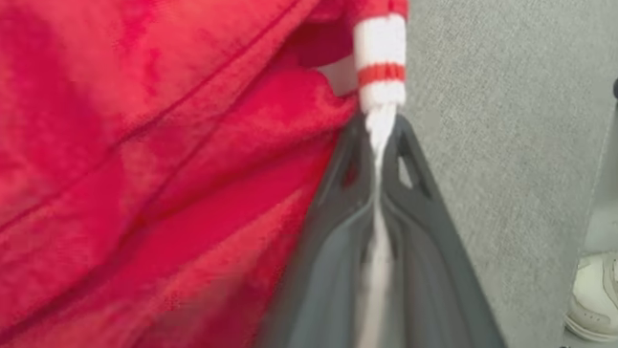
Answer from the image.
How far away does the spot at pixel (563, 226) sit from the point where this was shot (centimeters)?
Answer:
22.2 cm
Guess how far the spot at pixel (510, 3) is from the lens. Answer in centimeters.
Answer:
25.1 cm
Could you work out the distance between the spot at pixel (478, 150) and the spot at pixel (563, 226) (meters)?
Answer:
0.061 m
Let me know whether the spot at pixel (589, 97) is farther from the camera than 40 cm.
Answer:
nope
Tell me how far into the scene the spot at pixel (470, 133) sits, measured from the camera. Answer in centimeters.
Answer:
20.9 cm
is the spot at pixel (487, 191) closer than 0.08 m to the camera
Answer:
nope
